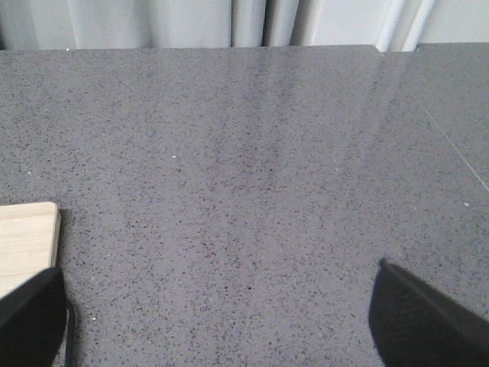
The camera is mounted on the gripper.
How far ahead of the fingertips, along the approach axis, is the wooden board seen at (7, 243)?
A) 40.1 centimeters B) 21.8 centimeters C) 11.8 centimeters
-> B)
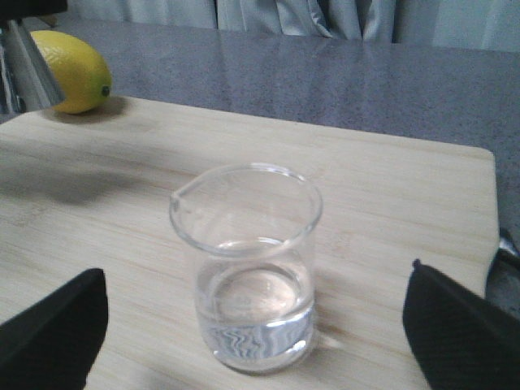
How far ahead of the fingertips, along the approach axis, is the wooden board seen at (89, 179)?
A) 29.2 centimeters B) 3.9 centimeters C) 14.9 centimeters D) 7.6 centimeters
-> C)
